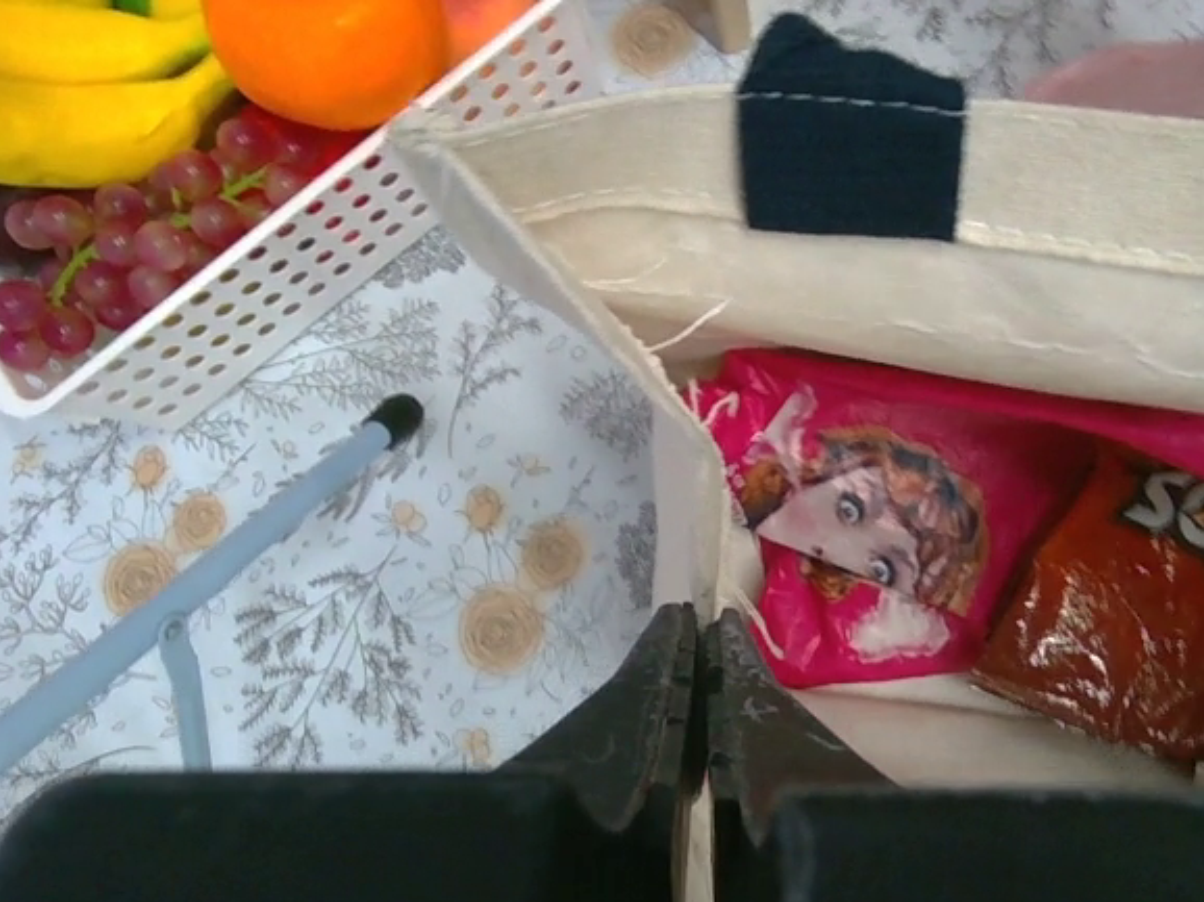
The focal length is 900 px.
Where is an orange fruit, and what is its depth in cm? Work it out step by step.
Location: (330, 61)
Edge pixels: (223, 65), (446, 65)
Size in pixels = 446 - 223 = 223 px
Physical size ~ 7.9 cm
Depth = focal length * physical size / size in pixels = 900 * 7.9 / 223 = 31.9 cm
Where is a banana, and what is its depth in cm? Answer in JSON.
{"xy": [48, 42], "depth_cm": 33.2}
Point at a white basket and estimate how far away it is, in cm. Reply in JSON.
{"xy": [165, 369], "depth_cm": 38.2}
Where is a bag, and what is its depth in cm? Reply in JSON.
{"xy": [1190, 240], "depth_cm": 18.0}
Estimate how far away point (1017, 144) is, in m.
0.170
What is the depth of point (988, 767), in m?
0.337
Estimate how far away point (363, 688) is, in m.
0.408
